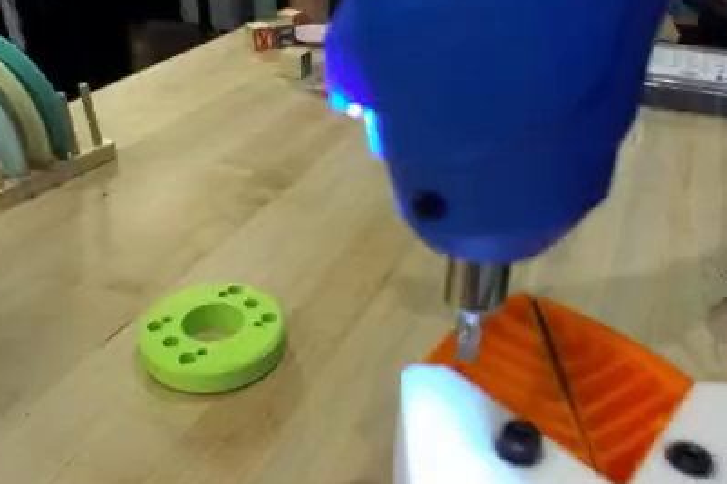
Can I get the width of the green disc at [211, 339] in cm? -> I'd estimate 8.5cm.
